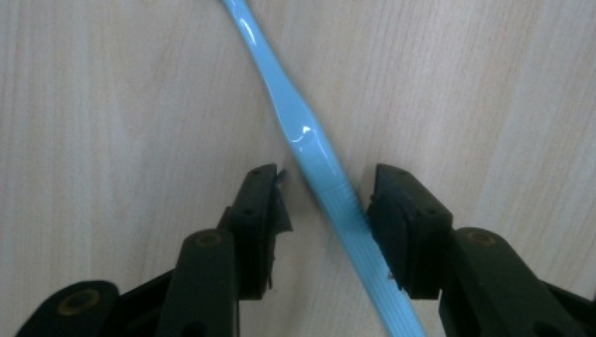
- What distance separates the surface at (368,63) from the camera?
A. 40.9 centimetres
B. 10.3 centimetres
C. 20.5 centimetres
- B
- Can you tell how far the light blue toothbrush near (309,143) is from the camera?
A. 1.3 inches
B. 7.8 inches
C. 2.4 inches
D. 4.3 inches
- D
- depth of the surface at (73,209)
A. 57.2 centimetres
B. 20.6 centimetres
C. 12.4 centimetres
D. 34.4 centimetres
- C
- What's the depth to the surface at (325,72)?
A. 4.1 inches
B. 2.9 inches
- A
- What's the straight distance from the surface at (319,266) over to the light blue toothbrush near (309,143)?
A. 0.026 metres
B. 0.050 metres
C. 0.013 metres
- B
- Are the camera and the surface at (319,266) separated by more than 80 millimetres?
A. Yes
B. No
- A
